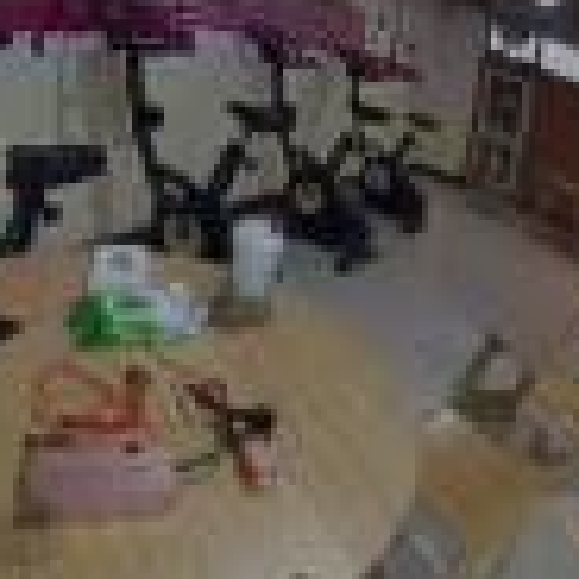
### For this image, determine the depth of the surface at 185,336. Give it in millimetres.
867 millimetres

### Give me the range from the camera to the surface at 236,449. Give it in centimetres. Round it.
64 centimetres

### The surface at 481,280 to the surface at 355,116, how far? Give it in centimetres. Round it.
161 centimetres

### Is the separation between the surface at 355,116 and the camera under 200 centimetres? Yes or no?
No

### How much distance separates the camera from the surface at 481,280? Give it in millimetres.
4124 millimetres

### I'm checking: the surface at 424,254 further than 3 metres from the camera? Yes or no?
Yes

